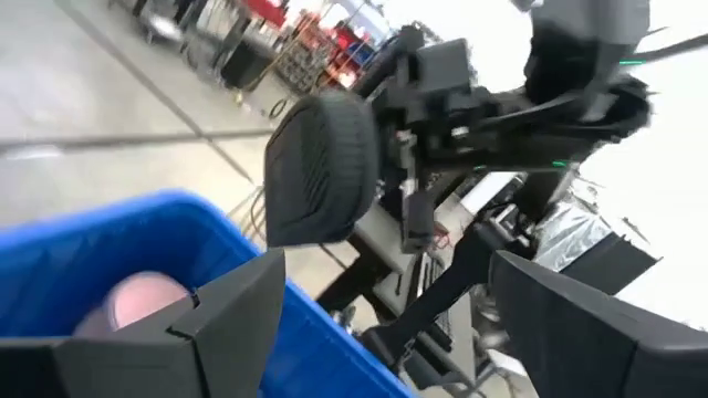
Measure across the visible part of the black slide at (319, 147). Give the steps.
Actual size ~ 8.4 cm
Opposite edges: (317, 94), (324, 243)
Apparent size = sqrt((324 - 317)**2 + (243 - 94)**2) = 149 px
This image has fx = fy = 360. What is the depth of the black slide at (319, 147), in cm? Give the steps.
Depth = focal length * actual size / apparent size = 360 * 8.4 / 149 = 20.3 cm
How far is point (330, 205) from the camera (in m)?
0.18
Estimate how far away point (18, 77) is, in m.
1.94
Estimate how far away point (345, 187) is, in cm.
17.7
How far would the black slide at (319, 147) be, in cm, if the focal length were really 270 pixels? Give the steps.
Depth = focal length * actual size / apparent size = 270 * 8.4 / 149 = 15.2 cm
